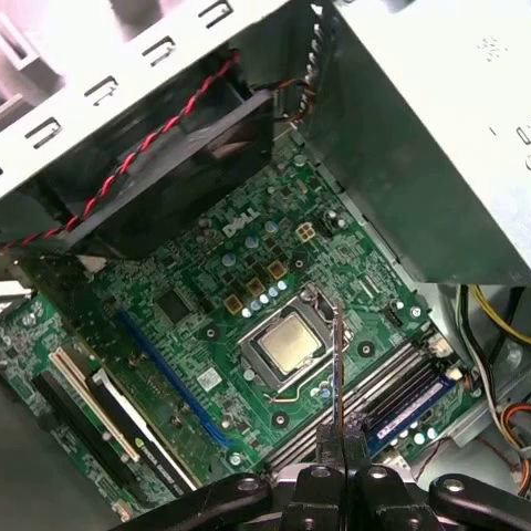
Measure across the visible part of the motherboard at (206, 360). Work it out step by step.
True span ≈ 25.0 cm
Edges: (51, 432), (396, 273)
Apparent span = √((396 - 51)² + (432 - 273)²) = 380 px
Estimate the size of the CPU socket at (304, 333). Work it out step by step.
True span ≈ 6.4 cm
Edges: (257, 371), (332, 312)
Apparent span = √((332 - 257)² + (371 - 312)²) = 95 px
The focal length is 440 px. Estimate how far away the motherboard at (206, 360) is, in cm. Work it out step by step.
Depth = focal length × true span / apparent span = 440 × 25.0 / 380 = 28.9 cm
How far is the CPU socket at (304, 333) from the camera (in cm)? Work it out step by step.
Depth = focal length × true span / apparent span = 440 × 6.4 / 95 = 29.6 cm
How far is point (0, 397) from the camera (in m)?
0.269
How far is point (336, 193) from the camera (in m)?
0.311
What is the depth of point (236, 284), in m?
0.295
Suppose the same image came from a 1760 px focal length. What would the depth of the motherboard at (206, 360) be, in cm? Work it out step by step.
Depth = focal length × true span / apparent span = 1760 × 25.0 / 380 = 115.8 cm
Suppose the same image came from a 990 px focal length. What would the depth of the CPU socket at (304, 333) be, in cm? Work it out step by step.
Depth = focal length × true span / apparent span = 990 × 6.4 / 95 = 66.7 cm
